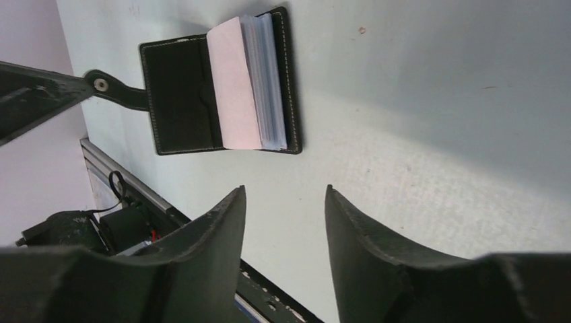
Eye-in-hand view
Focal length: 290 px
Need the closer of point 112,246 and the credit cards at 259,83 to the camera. credit cards at 259,83
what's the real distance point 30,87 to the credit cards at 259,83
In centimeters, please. 16.4
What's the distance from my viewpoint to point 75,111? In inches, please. 24.4
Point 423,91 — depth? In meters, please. 0.158
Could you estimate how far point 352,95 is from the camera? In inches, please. 7.3
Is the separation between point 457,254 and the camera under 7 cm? no
